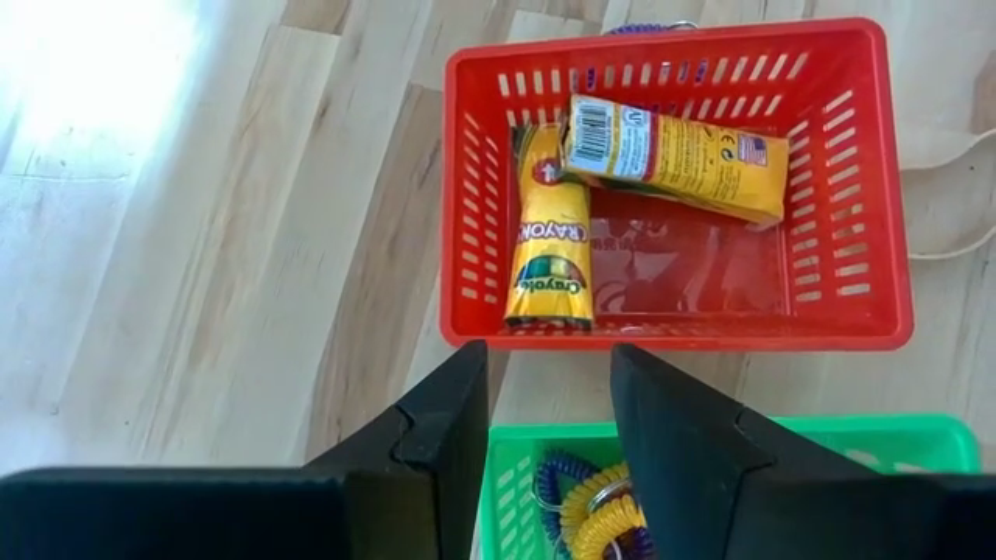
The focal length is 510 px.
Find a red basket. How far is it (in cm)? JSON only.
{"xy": [707, 285], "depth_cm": 21.8}
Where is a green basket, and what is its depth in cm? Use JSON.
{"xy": [900, 444], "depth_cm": 16.7}
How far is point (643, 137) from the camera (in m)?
0.195
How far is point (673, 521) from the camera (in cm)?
7.7
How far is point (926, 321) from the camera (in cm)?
20.6
